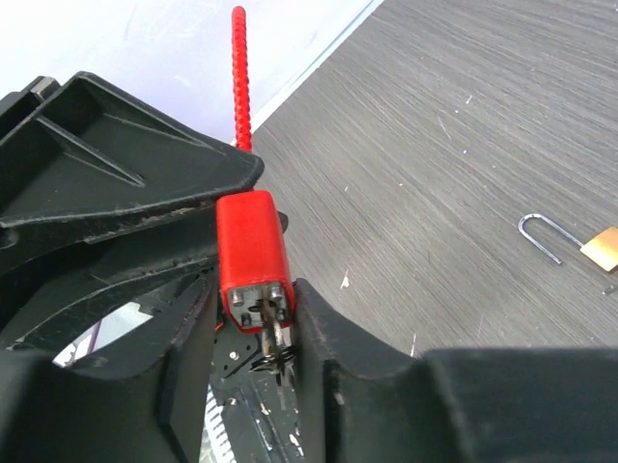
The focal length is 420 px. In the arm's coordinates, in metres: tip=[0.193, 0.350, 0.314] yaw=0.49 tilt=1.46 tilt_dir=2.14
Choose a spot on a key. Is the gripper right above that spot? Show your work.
Key: pixel (276, 333)
Where the gripper would land: (460, 406)
Offset right in the picture ≈ 0.021 m (measured parallel to the ground, though from here the point appears left of the landing spot)
Offset up in the picture ≈ -0.026 m (measured parallel to the ground, though from here the point appears above the landing spot)
Picture right, in the arm's axes = (cos(yaw), sin(yaw)) = (cos(0.49), sin(0.49)) = (0.882, 0.471)
Picture up, in the arm's axes = (-sin(yaw), cos(yaw)) = (-0.471, 0.882)
Move = offset right · picture right + offset up · picture up = 0.021 · (0.882, 0.471) + (-0.026) · (-0.471, 0.882) = (0.031, -0.013) m
New position = tip + move = (0.193, 0.350) + (0.031, -0.013) = (0.224, 0.337) m
Length of the move = √(0.031² + (-0.013)²) = 0.034 m
Lined up (within 0.02 m)? 0.034 ≥ 0.02, so no
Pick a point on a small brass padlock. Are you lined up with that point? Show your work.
Small brass padlock: pixel (610, 249)
Where the gripper would land: (460, 406)
Offset right in the picture ≈ 0.141 m
Offset up in the picture ≈ 0.097 m
Picture right, in the arm's axes = (cos(yaw), sin(yaw)) = (cos(0.49), sin(0.49)) = (0.882, 0.471)
Picture up, in the arm's axes = (-sin(yaw), cos(yaw)) = (-0.471, 0.882)
Move = offset right · picture right + offset up · picture up = 0.141 · (0.882, 0.471) + 0.097 · (-0.471, 0.882) = (0.079, 0.152) m
New position = tip + move = (0.193, 0.350) + (0.079, 0.152) = (0.272, 0.502) m
Length of the move = √(0.079² + 0.152²) = 0.171 m
Lined up (within 0.02 m)? 0.171 ≥ 0.02, so no
